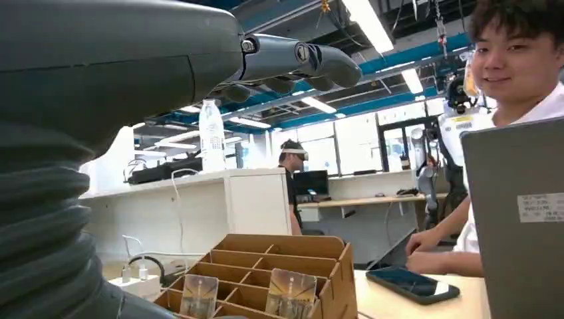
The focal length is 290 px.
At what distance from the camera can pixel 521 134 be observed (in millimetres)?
255

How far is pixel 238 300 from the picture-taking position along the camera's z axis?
12.32 inches

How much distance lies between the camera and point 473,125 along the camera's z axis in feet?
5.278

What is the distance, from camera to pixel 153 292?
0.441 meters

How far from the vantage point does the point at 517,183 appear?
0.267m
